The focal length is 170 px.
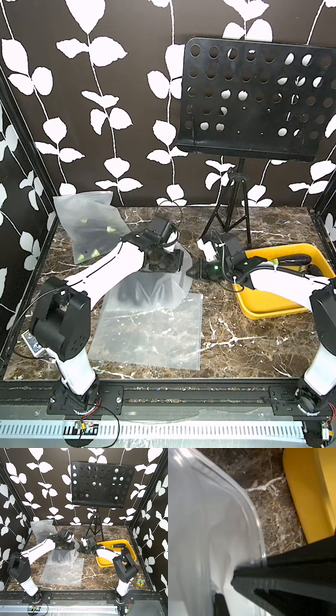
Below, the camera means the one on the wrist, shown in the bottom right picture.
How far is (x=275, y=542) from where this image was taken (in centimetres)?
29.4

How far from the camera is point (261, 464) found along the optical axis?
26.0cm

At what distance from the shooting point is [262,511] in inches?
10.70

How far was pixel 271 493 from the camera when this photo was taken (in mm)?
277

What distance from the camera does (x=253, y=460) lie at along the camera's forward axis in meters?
0.250

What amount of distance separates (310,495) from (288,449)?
7.1 centimetres

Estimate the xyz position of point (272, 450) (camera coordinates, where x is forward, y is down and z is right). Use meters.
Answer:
(0.268, -0.121, 0.031)

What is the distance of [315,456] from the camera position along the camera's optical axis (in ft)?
0.709

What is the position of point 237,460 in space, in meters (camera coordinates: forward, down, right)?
(0.234, -0.097, -0.021)

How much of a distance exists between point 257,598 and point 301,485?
7.44 inches

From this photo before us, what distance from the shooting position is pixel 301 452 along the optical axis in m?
0.233

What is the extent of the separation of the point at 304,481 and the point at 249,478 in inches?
2.98

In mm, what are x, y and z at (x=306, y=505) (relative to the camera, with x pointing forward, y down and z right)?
(275, -38, 77)

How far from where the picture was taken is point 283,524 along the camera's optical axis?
0.300m

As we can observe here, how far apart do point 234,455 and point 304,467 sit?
94mm

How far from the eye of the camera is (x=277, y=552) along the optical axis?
29.8cm
